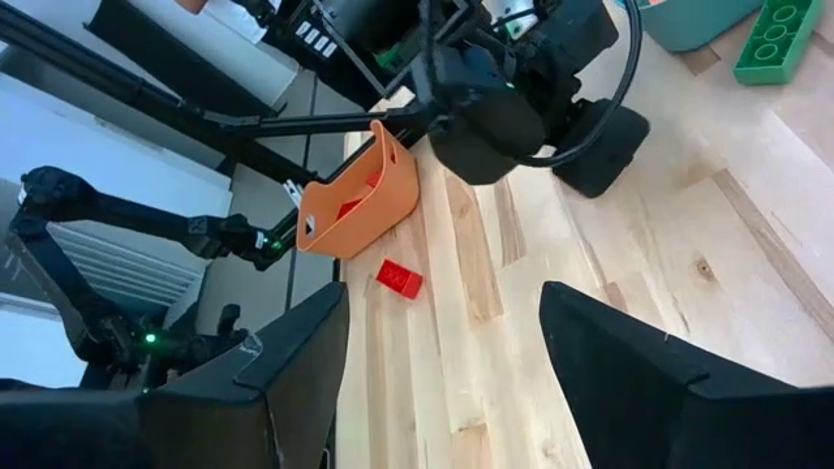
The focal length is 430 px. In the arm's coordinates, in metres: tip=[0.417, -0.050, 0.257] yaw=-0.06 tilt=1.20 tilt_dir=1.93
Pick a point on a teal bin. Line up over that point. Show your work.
Teal bin: at (684, 24)
Spot straight below the gripper: (747, 449)
Gap right in the picture ~ 0.096 m (measured parallel to the ground, though from here the point appears left of the landing spot)
Gap up in the picture ~ 0.297 m
Picture right, in the arm's axes = (cos(yaw), sin(yaw)) = (cos(-0.06), sin(-0.06)) = (0.998, -0.060)
Picture up, in the arm's axes = (-sin(yaw), cos(yaw)) = (0.060, 0.998)
Move = gap right * picture right + gap up * picture up = 0.096 * (0.998, -0.060) + 0.297 * (0.060, 0.998) = (0.114, 0.291) m
New position = tip + move = (0.417, -0.050) + (0.114, 0.291) = (0.531, 0.241) m
Distance to move = sqrt(0.114**2 + 0.291**2) = 0.313 m
Lined up before moving (within 0.02 m)? 0.313 >= 0.02, so no
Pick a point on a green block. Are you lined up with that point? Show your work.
Green block: at (774, 47)
Spot straight below the gripper: (747, 449)
Gap right in the picture ~ 0.131 m
Gap up in the picture ~ 0.245 m
Picture right, in the arm's axes = (cos(yaw), sin(yaw)) = (cos(-0.06), sin(-0.06)) = (0.998, -0.060)
Picture up, in the arm's axes = (-sin(yaw), cos(yaw)) = (0.060, 0.998)
Move = gap right * picture right + gap up * picture up = 0.131 * (0.998, -0.060) + 0.245 * (0.060, 0.998) = (0.145, 0.237) m
New position = tip + move = (0.417, -0.050) + (0.145, 0.237) = (0.562, 0.187) m
Distance to move = sqrt(0.145**2 + 0.237**2) = 0.278 m
Lined up (within 0.02 m)? 0.278 >= 0.02, so no
